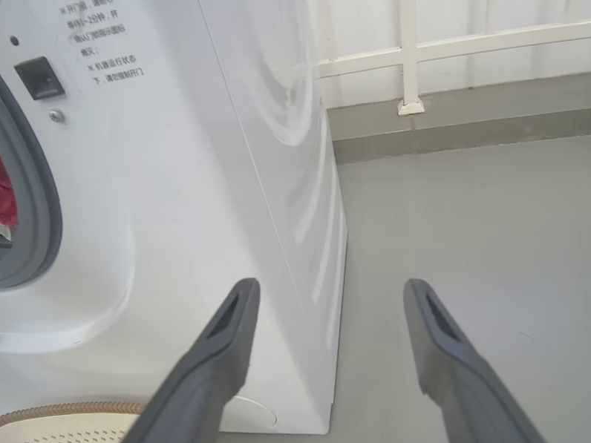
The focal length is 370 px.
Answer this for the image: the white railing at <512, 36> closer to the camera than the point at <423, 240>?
No

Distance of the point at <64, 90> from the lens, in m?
0.217m

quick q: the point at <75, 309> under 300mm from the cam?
No

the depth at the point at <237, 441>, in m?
0.461m

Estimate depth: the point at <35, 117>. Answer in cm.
23.4cm

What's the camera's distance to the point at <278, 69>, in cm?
33.7cm

